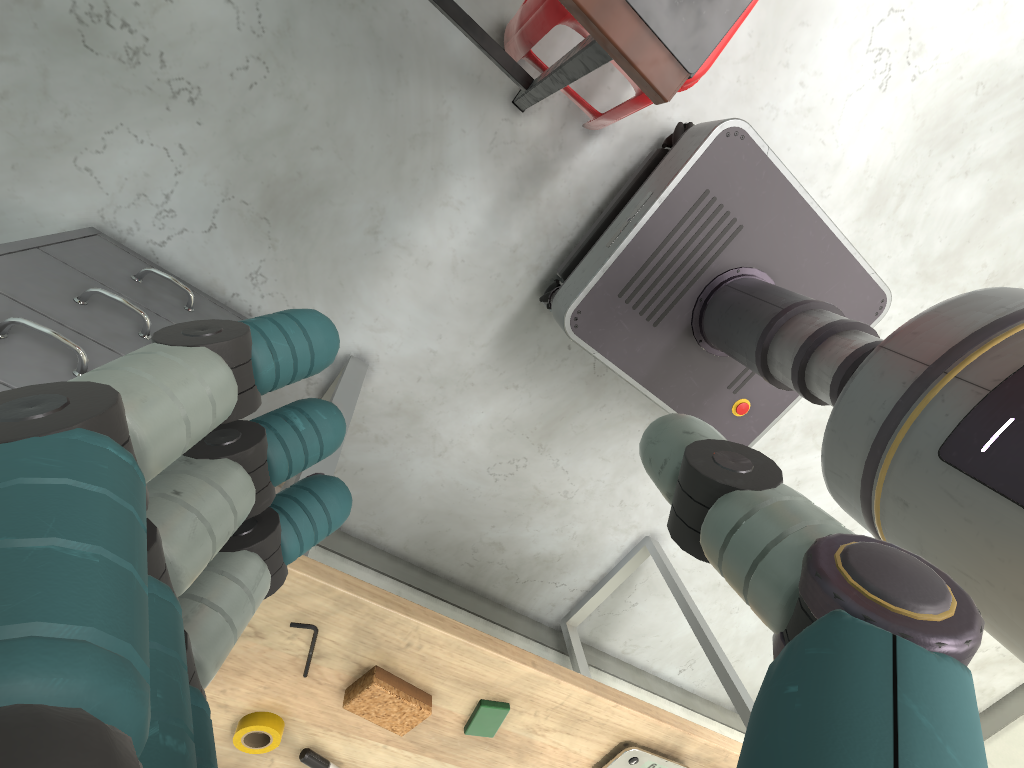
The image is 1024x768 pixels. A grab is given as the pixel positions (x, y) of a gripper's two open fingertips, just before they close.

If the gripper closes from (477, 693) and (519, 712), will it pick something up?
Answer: No

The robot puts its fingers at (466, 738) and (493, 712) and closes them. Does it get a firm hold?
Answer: No

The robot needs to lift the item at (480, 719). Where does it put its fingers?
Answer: [[464, 705], [506, 723]]

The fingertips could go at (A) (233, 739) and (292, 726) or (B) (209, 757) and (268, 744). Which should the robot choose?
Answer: A

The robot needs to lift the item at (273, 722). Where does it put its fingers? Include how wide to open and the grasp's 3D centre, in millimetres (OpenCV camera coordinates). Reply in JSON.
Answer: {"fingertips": [[229, 725], [291, 730]], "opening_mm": 82, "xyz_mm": [-353, 483, 692]}

